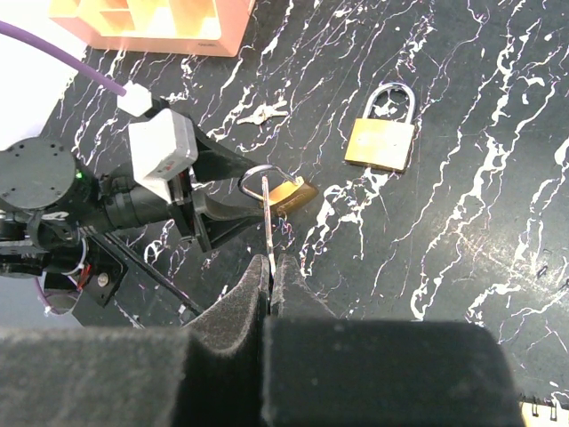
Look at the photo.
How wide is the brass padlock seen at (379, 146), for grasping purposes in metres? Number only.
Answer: 0.062
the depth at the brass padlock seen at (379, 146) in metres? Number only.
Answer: 0.417
